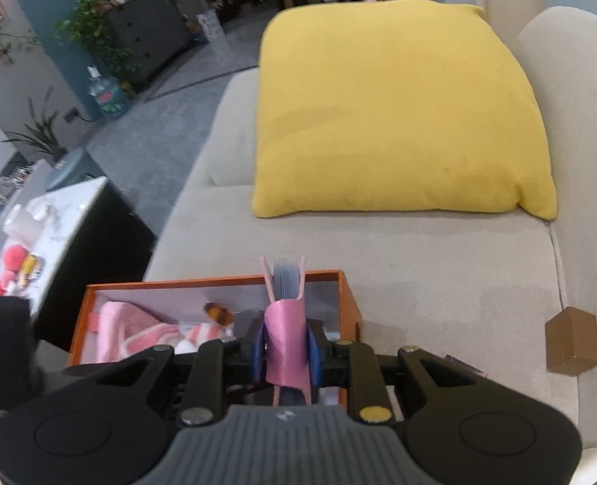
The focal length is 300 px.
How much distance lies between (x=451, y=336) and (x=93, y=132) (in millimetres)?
2931

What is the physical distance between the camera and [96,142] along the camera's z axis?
6.724 feet

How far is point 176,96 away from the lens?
2008mm

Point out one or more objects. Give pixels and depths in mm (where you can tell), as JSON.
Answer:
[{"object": "yellow cushion", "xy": [394, 116], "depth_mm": 336}, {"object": "orange-rimmed box", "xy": [349, 303]}, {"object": "pink-covered notebook", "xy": [288, 339], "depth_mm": 112}, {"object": "beige sofa", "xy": [435, 274], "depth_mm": 327}, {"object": "orange box", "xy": [211, 281], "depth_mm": 249}, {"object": "brown block", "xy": [573, 343]}]

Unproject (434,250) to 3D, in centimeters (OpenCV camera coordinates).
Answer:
(16.6, 0.8, 34.4)

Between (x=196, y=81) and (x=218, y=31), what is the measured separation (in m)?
1.39

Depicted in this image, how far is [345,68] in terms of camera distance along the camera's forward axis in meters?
0.36

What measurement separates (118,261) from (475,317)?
86.6 centimetres

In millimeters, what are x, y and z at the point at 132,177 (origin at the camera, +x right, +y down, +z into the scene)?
(-900, -365, 1462)

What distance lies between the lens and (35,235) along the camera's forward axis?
24.88 inches

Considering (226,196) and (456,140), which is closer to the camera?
(456,140)

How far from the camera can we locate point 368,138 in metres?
0.35

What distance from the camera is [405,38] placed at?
1.098ft

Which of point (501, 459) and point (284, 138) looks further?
point (284, 138)

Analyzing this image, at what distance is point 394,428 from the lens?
2.05 inches

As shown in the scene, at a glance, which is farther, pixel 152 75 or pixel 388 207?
pixel 152 75

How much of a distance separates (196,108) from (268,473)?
6.594ft

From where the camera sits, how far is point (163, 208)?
47.19 inches
